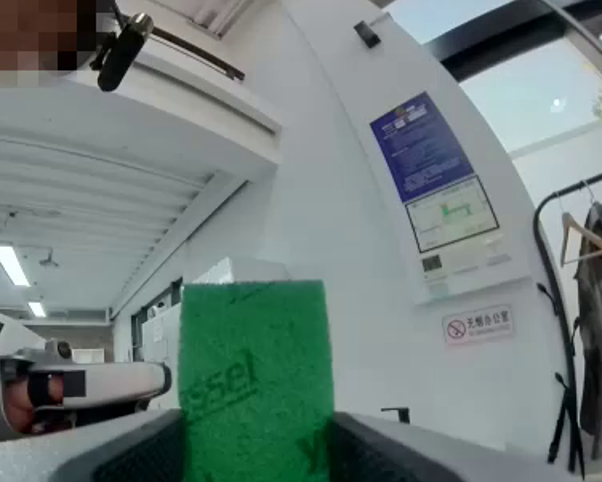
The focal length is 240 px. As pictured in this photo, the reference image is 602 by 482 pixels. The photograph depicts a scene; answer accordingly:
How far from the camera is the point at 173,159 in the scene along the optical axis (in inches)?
67.82

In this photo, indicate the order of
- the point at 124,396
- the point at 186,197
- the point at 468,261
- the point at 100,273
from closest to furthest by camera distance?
the point at 124,396 → the point at 468,261 → the point at 186,197 → the point at 100,273

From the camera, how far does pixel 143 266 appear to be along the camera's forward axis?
9.729 ft

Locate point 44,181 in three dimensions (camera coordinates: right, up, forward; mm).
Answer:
(-1985, 599, 1304)

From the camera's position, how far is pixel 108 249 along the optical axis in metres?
2.408

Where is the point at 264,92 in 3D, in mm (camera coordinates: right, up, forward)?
(-263, 1269, 1946)

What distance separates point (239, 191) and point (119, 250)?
1.930m

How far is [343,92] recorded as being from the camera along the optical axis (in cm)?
135.4

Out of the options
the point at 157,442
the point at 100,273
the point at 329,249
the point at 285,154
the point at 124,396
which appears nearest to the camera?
the point at 157,442

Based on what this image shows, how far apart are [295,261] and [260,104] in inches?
42.79

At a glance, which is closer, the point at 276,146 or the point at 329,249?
the point at 329,249

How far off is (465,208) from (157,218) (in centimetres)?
250.7

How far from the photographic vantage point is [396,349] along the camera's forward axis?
92.0 cm

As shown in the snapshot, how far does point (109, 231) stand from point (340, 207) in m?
2.410

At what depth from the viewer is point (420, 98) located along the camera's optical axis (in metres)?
1.045

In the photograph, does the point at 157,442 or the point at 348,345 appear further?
the point at 348,345

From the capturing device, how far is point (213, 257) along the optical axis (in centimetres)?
194.1

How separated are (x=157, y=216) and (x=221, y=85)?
1502 mm

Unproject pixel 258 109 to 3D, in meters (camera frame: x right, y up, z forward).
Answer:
(-0.252, 0.873, 1.535)

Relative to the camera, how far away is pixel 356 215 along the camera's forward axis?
3.906 feet

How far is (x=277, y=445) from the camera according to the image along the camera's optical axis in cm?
7.4

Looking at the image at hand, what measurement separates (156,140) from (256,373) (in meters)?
1.518
